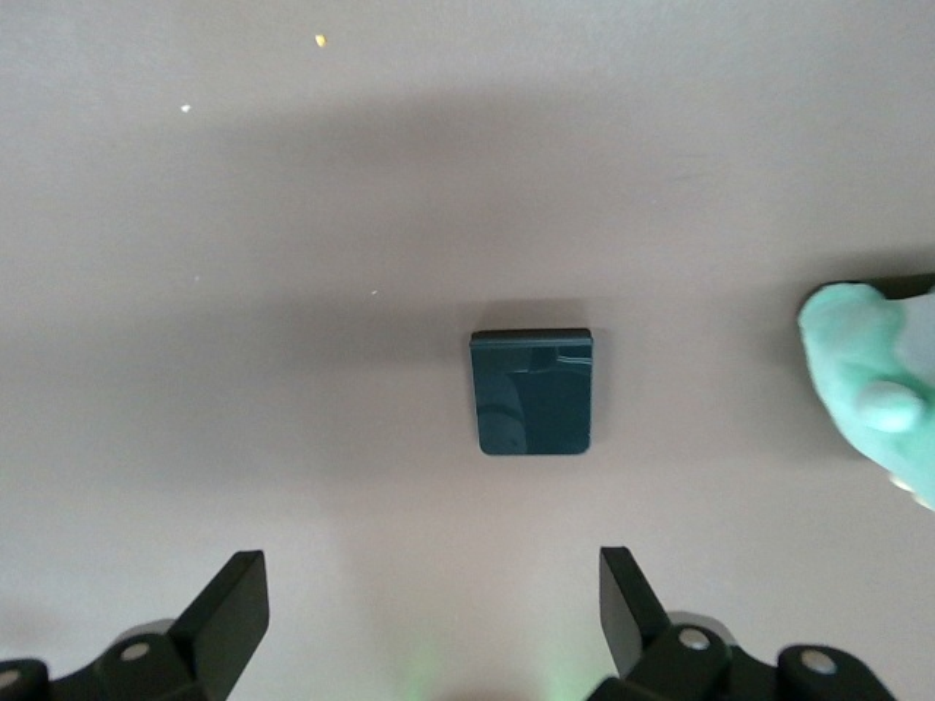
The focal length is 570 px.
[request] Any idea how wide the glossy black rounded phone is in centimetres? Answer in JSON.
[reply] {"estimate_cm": 6.9}
